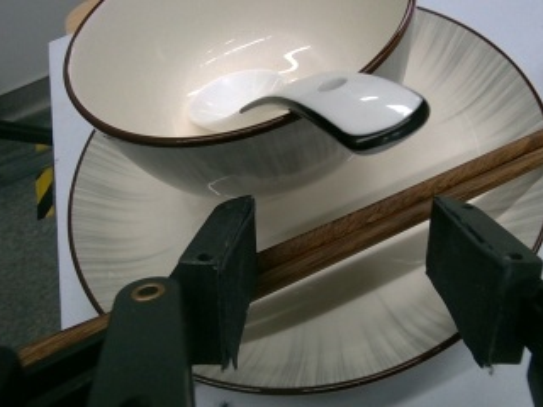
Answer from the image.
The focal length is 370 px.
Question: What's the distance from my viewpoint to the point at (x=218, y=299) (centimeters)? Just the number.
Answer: 6.6

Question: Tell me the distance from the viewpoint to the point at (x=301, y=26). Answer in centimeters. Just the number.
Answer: 16.1

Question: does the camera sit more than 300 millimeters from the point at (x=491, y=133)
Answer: No.

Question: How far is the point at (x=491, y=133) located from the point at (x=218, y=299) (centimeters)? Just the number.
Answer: 12.9

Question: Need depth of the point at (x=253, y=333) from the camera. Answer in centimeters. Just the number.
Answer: 12.7

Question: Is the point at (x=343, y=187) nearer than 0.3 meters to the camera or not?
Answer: Yes.

